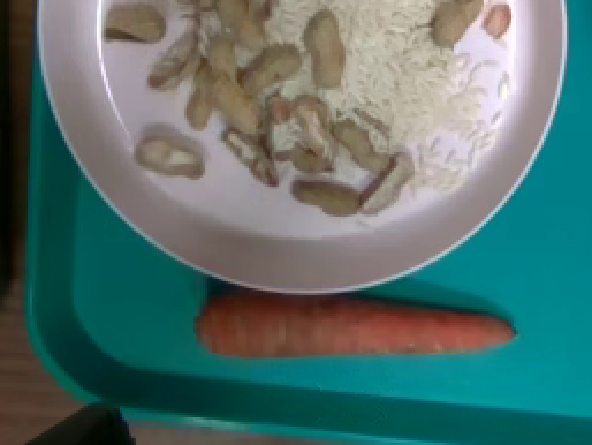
Query: What's the camera depth reading for the spot at pixel (544, 31)?
Result: About 0.263 m from the camera.
Query: What's the camera depth reading for the spot at pixel (418, 441)?
Result: About 0.326 m from the camera.
Query: What's the camera depth reading for the spot at pixel (130, 102)?
Result: About 0.288 m from the camera.
